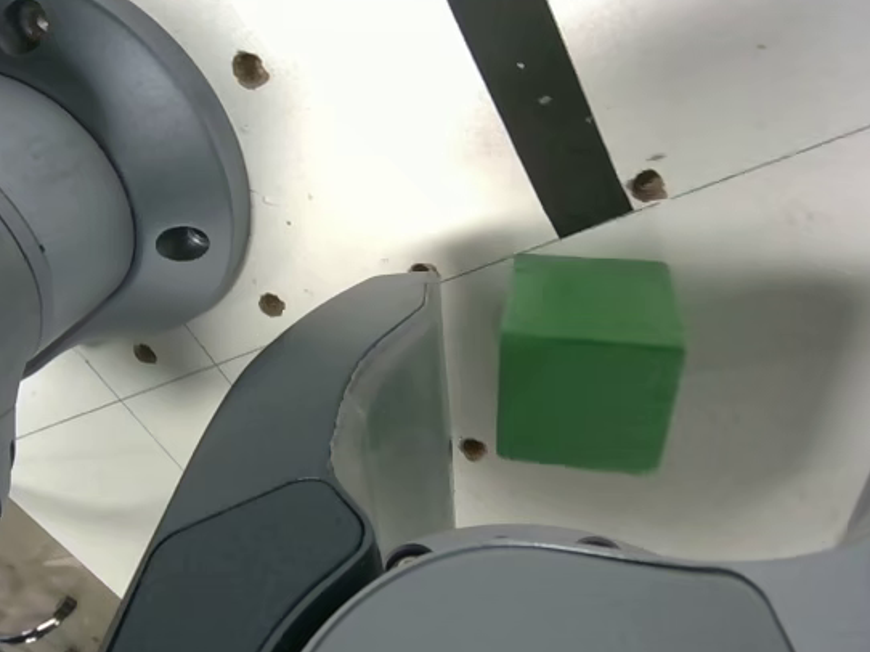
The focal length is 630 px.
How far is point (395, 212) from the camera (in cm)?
17.1
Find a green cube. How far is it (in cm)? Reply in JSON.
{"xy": [589, 363], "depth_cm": 13.8}
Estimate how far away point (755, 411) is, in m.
0.18
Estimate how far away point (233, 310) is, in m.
0.20
